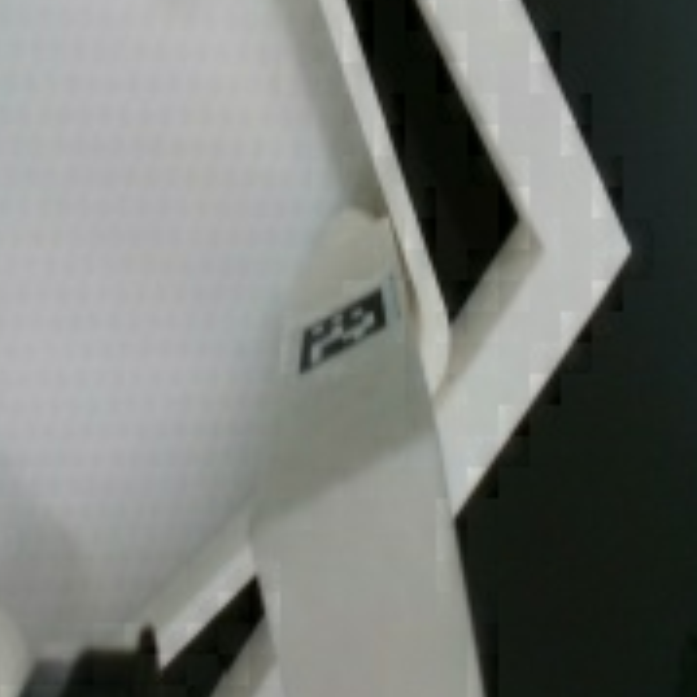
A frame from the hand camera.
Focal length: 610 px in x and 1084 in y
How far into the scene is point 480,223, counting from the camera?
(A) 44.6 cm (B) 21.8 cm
B
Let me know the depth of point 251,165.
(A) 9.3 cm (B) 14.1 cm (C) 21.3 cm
C
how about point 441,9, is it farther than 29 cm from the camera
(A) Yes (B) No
B
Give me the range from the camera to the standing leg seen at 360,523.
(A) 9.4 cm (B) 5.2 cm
A
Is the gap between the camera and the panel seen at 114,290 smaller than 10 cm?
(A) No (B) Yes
A
